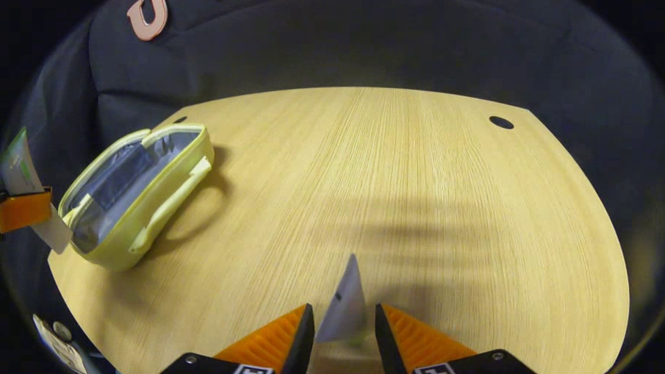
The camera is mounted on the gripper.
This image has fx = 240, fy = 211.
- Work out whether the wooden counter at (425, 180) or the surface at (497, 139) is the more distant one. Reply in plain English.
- Comparing the surface at (497, 139) and the wooden counter at (425, 180), the more distant object is the surface at (497, 139).
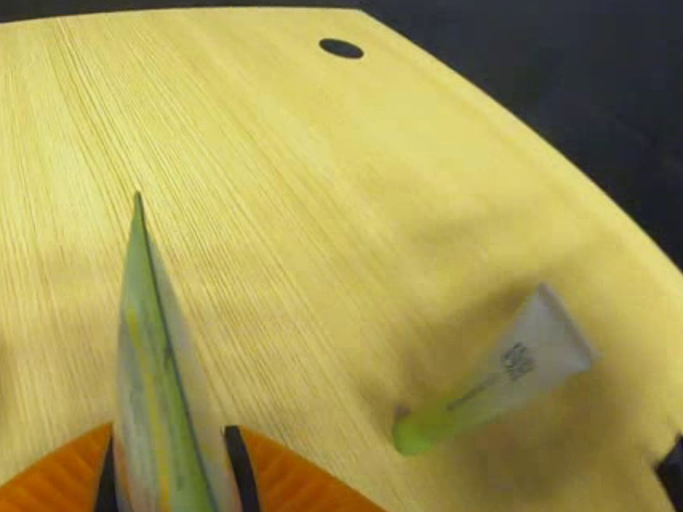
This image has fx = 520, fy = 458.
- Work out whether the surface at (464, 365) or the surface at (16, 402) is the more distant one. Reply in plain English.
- Comparing the surface at (16, 402) and the surface at (464, 365), the more distant object is the surface at (464, 365).
